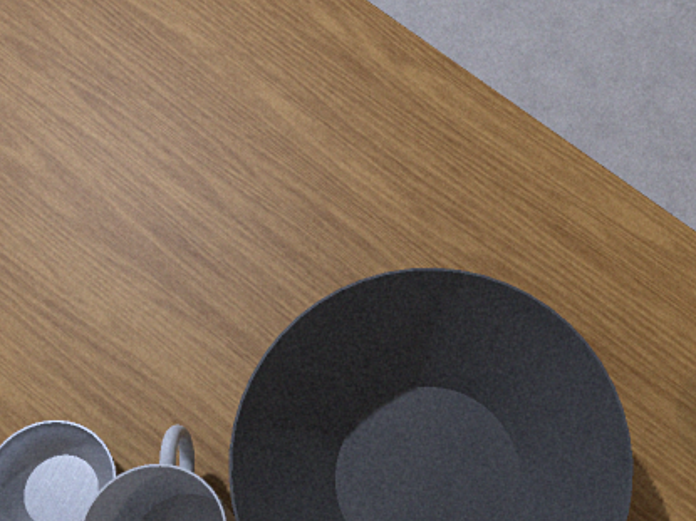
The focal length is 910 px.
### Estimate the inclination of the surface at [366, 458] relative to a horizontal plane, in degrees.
0 degrees

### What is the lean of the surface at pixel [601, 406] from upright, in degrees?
30 degrees

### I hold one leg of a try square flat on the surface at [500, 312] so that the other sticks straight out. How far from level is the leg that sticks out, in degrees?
32 degrees

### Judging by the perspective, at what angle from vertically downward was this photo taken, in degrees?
23 degrees

